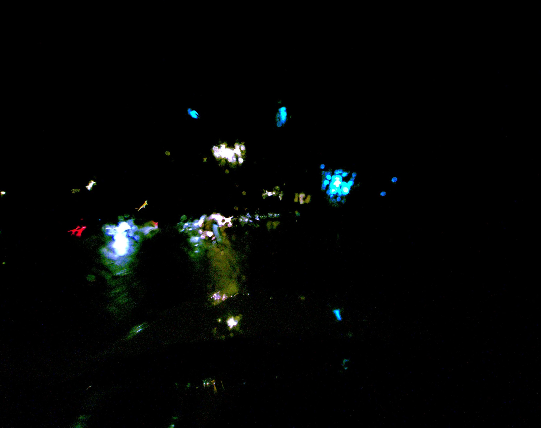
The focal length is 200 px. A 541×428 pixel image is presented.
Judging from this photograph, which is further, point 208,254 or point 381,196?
point 208,254

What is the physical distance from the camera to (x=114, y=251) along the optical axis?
31.8 feet

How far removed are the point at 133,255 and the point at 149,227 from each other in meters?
14.7

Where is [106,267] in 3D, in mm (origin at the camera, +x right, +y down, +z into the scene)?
(-5269, 1688, 6344)

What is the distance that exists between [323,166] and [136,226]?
740 inches

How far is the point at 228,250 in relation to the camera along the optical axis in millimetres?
9246

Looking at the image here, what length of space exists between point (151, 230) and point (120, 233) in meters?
3.34

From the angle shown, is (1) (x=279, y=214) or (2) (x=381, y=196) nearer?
(2) (x=381, y=196)

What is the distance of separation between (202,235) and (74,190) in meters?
20.0

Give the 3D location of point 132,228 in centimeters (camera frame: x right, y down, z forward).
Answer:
(-1302, 140, 1854)

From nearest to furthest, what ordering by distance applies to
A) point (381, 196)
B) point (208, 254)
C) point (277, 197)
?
point (381, 196) < point (208, 254) < point (277, 197)

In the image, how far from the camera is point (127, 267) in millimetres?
6439

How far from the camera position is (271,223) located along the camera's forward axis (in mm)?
69081

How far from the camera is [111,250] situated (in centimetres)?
991

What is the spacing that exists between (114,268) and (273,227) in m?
62.8

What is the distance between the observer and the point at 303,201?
22836mm

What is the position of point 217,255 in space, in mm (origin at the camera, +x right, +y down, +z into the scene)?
(-2307, 1688, 8222)

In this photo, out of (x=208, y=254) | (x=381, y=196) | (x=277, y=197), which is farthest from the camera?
(x=277, y=197)

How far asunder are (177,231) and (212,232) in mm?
2967

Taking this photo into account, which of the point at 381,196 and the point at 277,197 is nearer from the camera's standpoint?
the point at 381,196

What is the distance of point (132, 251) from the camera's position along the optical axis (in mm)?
9040

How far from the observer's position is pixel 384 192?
18.6ft

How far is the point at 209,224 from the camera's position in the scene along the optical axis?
92.7 ft
